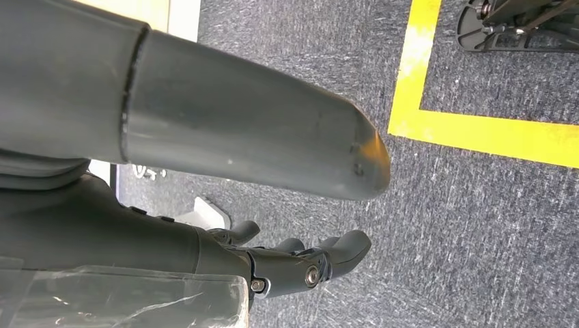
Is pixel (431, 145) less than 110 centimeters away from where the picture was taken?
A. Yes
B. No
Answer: A
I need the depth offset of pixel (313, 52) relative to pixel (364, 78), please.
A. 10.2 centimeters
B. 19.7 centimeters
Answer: A
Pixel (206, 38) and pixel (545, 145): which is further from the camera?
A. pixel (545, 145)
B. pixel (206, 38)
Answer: B
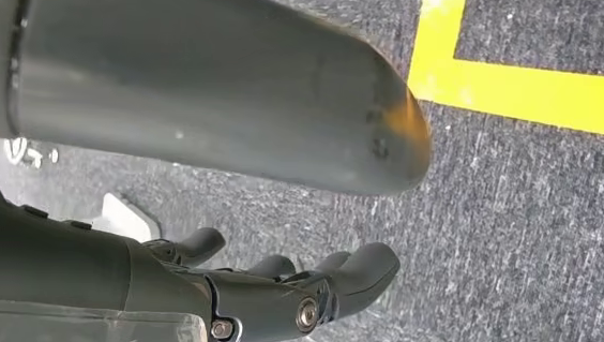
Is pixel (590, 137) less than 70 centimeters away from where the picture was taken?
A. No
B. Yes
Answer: B
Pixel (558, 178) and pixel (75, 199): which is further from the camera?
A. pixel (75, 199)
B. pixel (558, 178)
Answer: A
